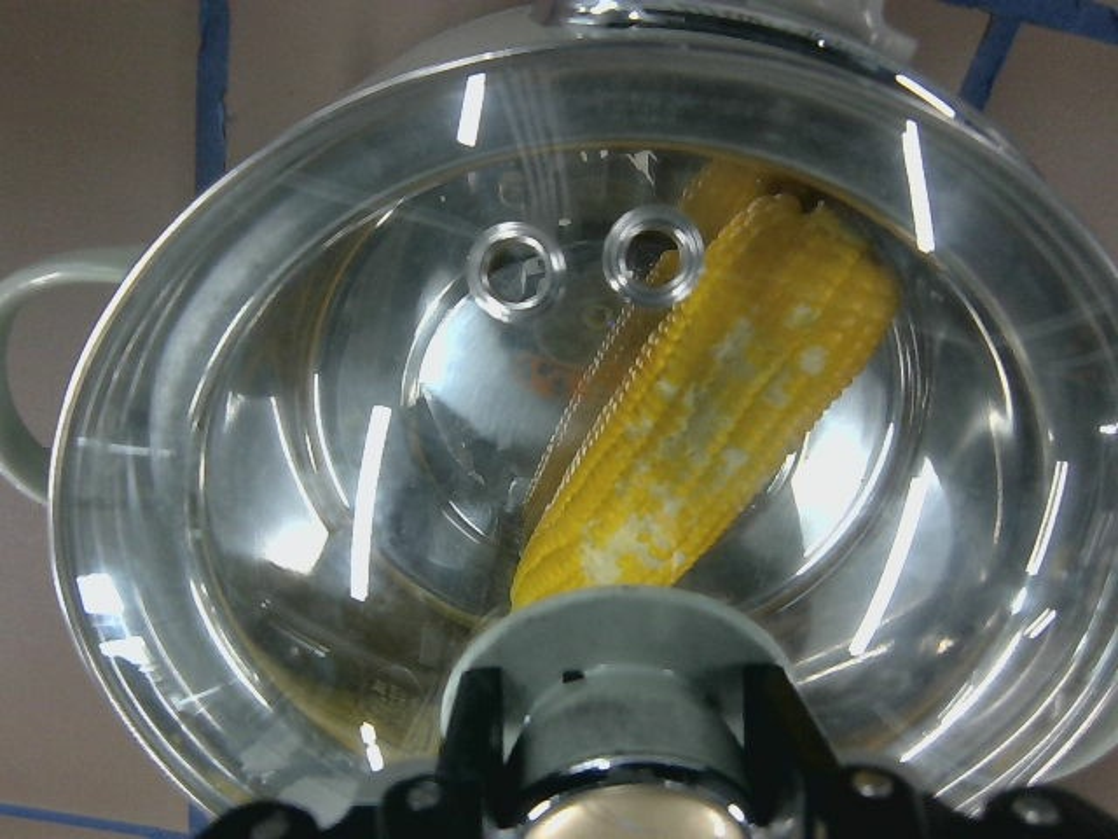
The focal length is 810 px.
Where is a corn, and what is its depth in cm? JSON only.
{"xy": [790, 310], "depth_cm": 19.8}
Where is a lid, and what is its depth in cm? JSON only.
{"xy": [351, 385], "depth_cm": 26.8}
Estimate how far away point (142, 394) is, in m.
0.174
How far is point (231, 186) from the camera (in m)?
0.150
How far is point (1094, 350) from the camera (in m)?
0.170
